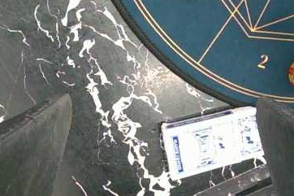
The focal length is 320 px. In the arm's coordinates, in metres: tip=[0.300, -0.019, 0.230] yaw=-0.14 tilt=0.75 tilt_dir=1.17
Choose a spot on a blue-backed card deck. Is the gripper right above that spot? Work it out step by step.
Blue-backed card deck: pixel (213, 141)
Where the gripper would land: (118, 51)
Offset right in the image ≈ 0.109 m
Offset up in the image ≈ -0.107 m
Image right, in the arm's axes = (cos(yaw), sin(yaw)) = (cos(-0.14), sin(-0.14)) = (0.990, -0.140)
Image up, in the arm's axes = (-sin(yaw), cos(yaw)) = (0.140, 0.990)
Move = offset right × image right + offset up × image up = 0.109 × (0.990, -0.140) + (-0.107) × (0.140, 0.990) = (0.093, -0.121) m
Goal = tip + move = (0.300, -0.019) + (0.093, -0.121) = (0.393, -0.140) m
Distance to move = √(0.093² + (-0.121)²) = 0.153 m
Lined up (within 0.02 m)? 0.153 ≥ 0.02, so no
